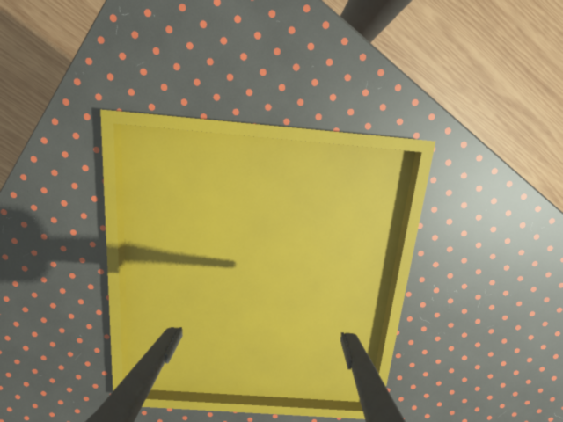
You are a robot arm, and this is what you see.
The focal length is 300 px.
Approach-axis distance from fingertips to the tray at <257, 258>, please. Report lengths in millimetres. 71
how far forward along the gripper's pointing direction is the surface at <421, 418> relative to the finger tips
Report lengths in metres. 0.077
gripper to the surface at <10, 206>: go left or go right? left
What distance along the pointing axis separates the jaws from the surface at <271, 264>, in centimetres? 7.2
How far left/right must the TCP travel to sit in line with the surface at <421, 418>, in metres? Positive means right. 0.133
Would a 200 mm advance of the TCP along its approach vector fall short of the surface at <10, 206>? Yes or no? No.
